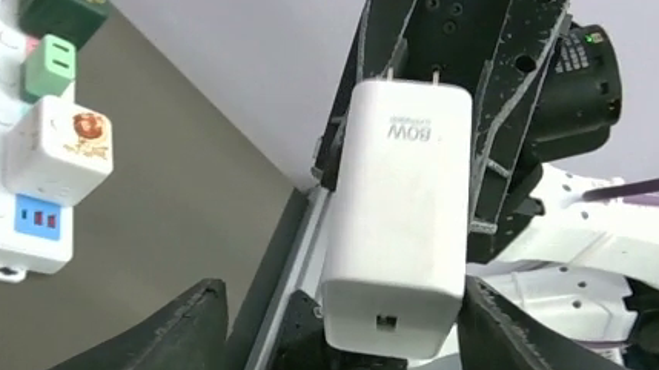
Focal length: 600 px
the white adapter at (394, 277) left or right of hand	Right
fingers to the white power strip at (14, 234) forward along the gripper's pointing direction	18 centimetres
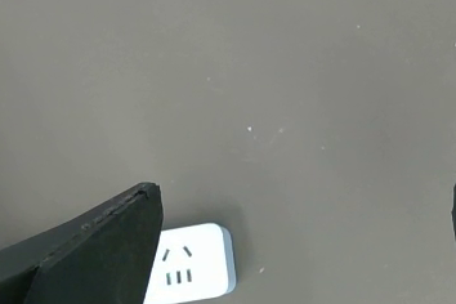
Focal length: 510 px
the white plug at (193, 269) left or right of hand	Left
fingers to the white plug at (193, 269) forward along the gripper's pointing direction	5 centimetres
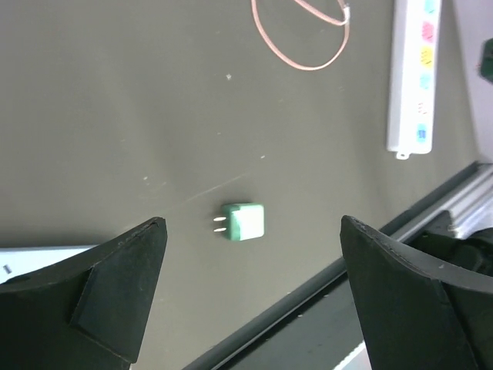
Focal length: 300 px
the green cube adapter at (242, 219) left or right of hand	Left
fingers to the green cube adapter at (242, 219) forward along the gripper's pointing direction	12 centimetres
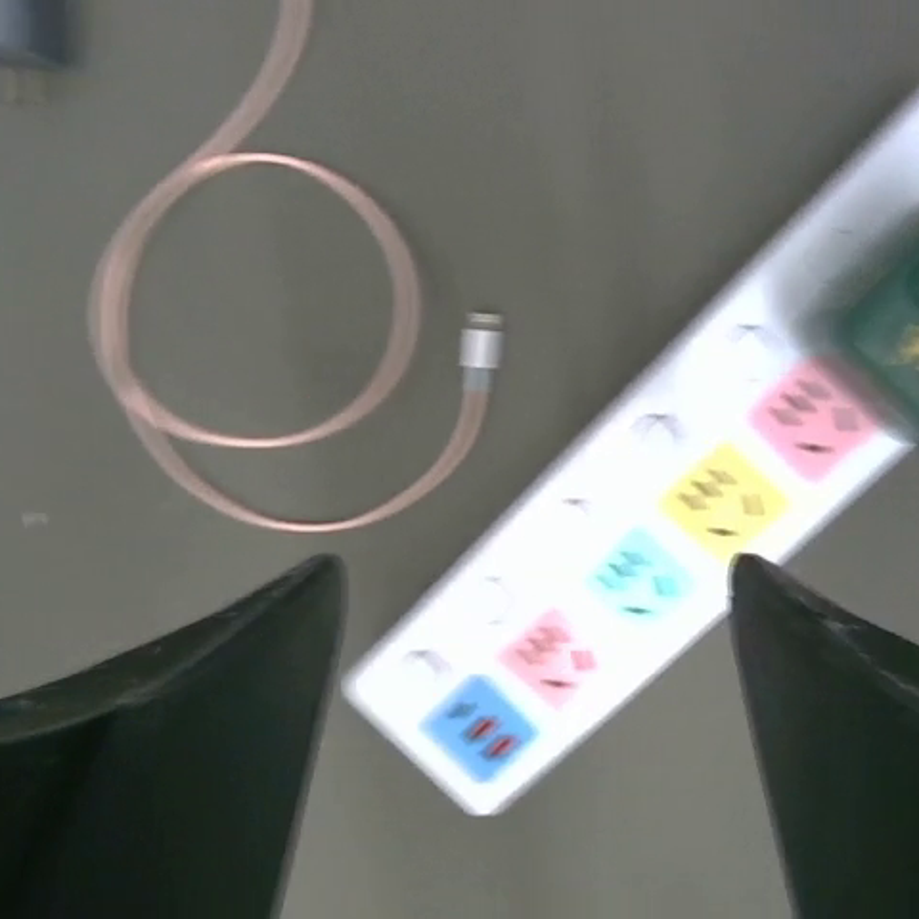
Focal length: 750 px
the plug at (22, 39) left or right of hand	Left
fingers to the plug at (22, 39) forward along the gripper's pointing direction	22 centimetres
